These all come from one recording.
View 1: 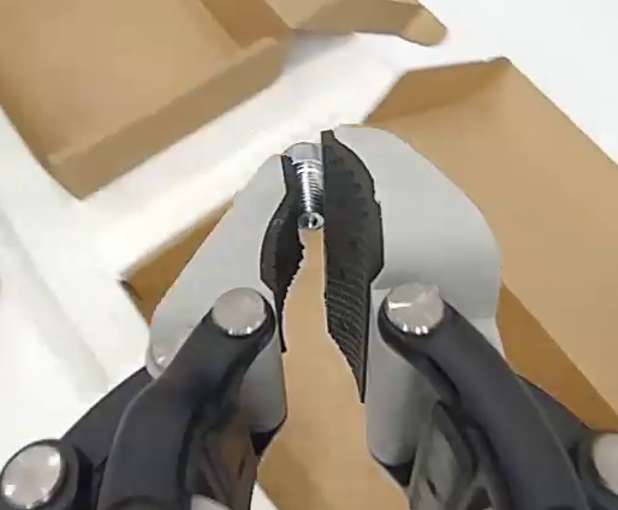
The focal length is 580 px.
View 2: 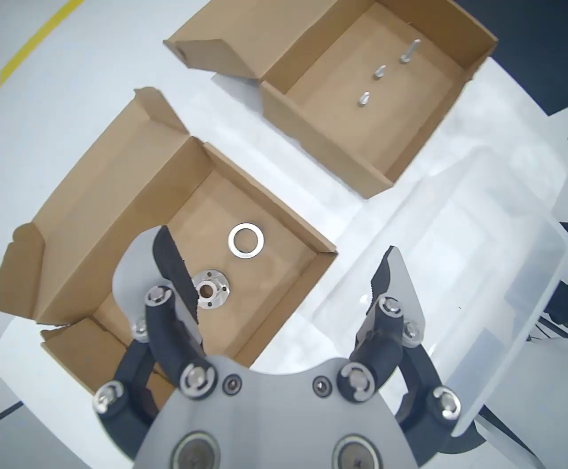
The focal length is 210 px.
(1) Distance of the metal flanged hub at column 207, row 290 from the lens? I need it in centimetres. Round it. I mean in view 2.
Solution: 31
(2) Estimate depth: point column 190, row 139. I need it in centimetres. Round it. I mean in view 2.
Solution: 26
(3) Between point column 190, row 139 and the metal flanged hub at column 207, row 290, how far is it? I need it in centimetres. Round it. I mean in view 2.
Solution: 20
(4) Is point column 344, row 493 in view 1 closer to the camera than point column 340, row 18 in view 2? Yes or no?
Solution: no
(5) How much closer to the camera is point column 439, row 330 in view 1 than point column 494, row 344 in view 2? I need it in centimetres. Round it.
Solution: 24
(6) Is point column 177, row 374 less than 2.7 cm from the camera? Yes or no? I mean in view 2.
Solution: no
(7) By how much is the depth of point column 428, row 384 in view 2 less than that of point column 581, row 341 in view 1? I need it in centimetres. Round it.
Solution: 36
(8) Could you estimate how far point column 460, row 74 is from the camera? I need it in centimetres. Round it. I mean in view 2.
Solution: 34
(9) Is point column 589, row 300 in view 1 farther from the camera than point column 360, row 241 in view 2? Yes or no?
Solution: yes
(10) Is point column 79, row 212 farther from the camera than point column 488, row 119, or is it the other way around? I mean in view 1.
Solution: point column 488, row 119
